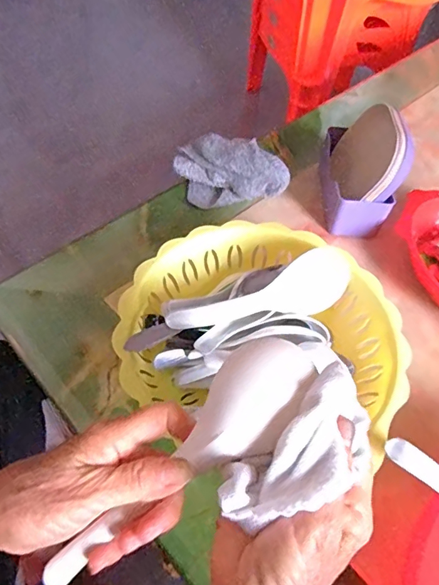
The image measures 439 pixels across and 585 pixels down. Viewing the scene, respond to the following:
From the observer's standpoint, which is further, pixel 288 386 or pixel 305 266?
pixel 305 266

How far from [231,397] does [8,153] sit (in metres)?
1.43

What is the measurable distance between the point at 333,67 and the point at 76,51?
4.057 feet

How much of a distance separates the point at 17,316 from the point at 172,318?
185 mm

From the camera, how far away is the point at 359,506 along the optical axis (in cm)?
26.0

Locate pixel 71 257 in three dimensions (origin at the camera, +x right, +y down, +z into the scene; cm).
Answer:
(-17.0, -4.1, 53.2)

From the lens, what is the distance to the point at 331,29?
1.09m

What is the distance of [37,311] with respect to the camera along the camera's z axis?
487 millimetres

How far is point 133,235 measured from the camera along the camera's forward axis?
555 mm

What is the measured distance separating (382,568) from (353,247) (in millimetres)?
346

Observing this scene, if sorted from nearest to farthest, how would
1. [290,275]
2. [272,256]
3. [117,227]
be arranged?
[290,275] → [272,256] → [117,227]

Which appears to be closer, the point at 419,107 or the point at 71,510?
the point at 71,510

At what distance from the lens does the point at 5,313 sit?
19.02 inches

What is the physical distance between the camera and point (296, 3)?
1192 mm

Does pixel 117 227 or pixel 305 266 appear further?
pixel 117 227

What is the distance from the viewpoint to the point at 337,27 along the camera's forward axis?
1083 mm

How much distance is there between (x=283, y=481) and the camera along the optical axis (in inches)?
9.53

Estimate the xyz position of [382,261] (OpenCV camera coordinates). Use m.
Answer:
(0.196, -0.038, 0.560)

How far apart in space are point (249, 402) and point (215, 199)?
0.37m

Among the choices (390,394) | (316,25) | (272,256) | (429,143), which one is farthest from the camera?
(316,25)

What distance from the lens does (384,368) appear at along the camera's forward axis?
0.42 metres

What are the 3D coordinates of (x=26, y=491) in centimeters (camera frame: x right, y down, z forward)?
(-10.1, 10.3, 25.2)

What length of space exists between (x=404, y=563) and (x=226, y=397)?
0.17 m
